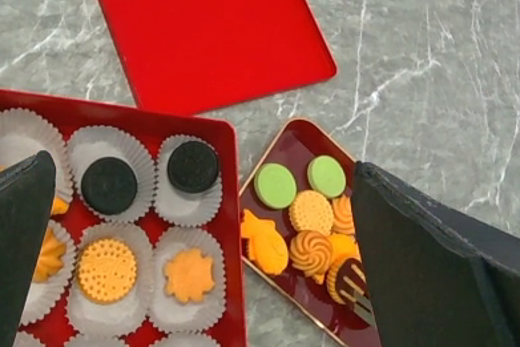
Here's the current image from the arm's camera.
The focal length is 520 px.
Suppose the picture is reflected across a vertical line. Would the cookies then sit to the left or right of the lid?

Right.

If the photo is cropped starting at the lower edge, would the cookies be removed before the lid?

Yes.

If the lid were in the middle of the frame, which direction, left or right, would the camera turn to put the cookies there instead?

Left.

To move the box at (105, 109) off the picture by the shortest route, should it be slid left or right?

Left.

